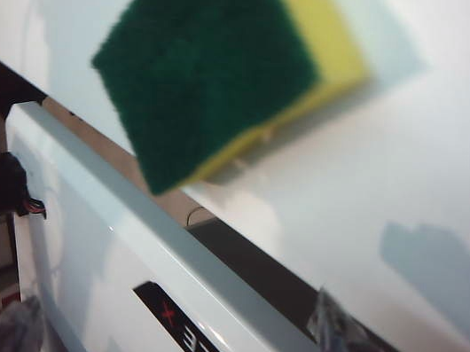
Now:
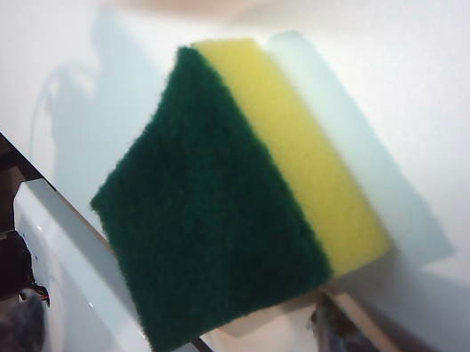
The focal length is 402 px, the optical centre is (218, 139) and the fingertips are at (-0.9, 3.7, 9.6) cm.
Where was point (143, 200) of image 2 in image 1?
[144, 52]
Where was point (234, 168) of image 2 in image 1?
out of view
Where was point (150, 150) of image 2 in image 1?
out of view
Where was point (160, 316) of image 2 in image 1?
[158, 157]
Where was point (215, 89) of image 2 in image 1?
out of view
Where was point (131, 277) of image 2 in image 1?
[131, 128]
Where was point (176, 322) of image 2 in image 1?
[173, 159]
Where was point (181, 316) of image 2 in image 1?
[178, 155]
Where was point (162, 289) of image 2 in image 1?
[164, 136]
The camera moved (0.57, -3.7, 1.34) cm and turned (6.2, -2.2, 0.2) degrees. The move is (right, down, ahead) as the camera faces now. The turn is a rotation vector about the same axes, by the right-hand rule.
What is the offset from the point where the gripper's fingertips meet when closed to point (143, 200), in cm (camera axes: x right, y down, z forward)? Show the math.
In image 1: (144, 52)
Lens distortion: small
With the camera's turn undone = (144, 52) rotated by (-6.2, 2.2, -0.2) degrees = (161, 97)
Disparity in y = 97 - 200 = -103 px
Pixels from centre = 97 - 139 = -42 px
Depth = (focal length * move down - pixels from centre * move ahead) / disparity = (402 * (-3.7) - (-42) * 1.34) / (-103) = (-1487.4 - (-56.28)) / (-103) = -1431.12 / (-103) = 13.9 cm
Right of the camera = (x - centre x) * depth / focal length = (143 - 218) * 13.9 / 402 = -2.6 cm
Down from the camera = (y - centre y) * depth / focal length = (200 - 139) * 13.9 / 402 = 2.1 cm
From the fingertips = (right, down, depth) - fingertips = (-2.6, 2.1, 13.9) - (-0.9, 3.7, 9.6) = (-1.7, -1.6, 4.3) cm
Between the fingers? no
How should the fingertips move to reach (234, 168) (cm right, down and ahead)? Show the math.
In image 1: out of view, so can't triangulate
Depth by eye ≈ 10.5 cm
Right of the camera = (x - centre x) * depth / focal length = (234 - 218) * 10.5 / 402 = 0.4 cm
Down from the camera = (y - centre y) * depth / focal length = (168 - 139) * 10.5 / 402 = 0.8 cm
From the fingertips = (right, down, depth) - fingertips = (0.4, 0.8, 10.5) - (-0.9, 3.7, 9.6) = (1.3, -2.9, 0.9) cm
Between the fingers? no
